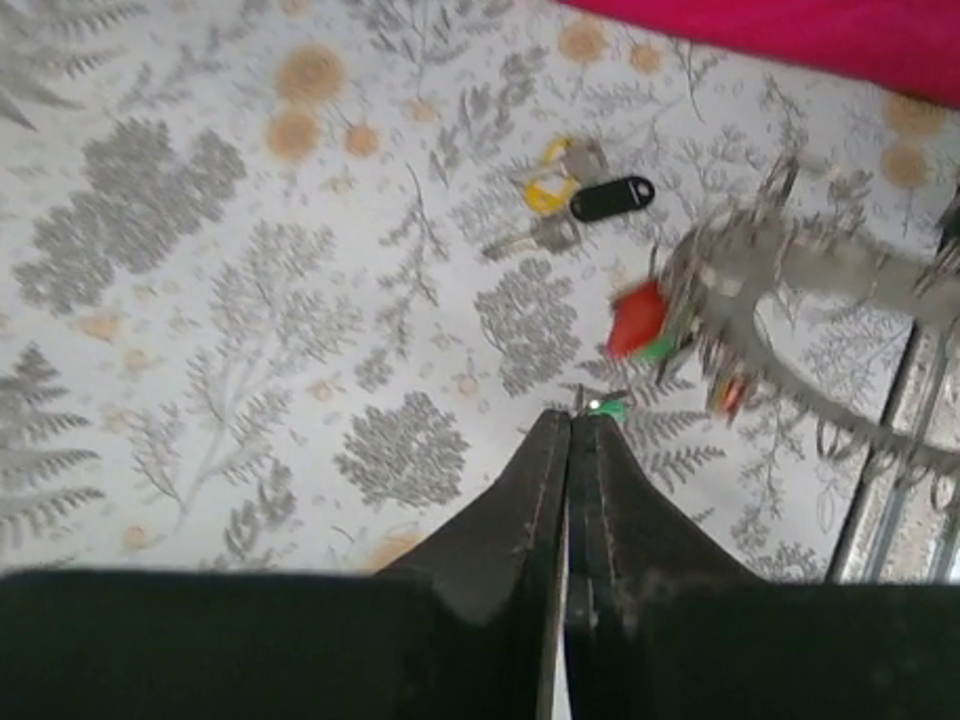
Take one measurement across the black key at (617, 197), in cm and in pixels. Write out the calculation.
True size ≈ 4.9 cm
Opposite edges: (569, 209), (653, 189)
Size in pixels = √((653 - 569)² + (209 - 189)²) = 86 px
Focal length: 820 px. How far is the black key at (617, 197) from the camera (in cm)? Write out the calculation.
Distance = focal length · true size / size in pixels = 820 · 4.9 / 86 = 46.7 cm
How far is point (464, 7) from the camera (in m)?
0.494
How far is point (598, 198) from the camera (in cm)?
44.7
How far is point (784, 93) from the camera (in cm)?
48.5
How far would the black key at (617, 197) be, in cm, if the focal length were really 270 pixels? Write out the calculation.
Distance = focal length · true size / size in pixels = 270 · 4.9 / 86 = 15.4 cm
